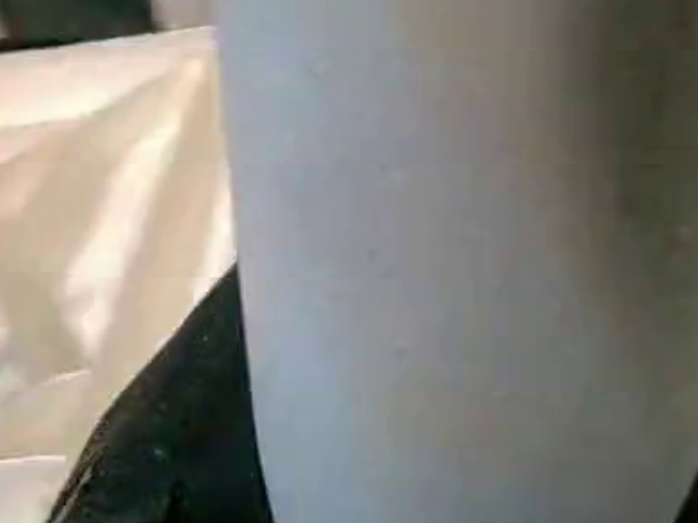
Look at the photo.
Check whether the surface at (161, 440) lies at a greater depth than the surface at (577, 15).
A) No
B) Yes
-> B
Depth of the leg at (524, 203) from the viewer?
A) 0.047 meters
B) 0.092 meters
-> A
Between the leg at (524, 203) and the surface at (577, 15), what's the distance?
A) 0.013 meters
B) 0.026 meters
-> A
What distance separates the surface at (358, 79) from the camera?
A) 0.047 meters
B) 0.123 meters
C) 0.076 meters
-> A
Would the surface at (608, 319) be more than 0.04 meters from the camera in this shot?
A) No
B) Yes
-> B
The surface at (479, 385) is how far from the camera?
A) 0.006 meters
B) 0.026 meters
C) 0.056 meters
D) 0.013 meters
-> C
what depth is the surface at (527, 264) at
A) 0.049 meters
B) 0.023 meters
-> A
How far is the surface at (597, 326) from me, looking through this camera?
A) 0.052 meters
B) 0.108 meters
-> A
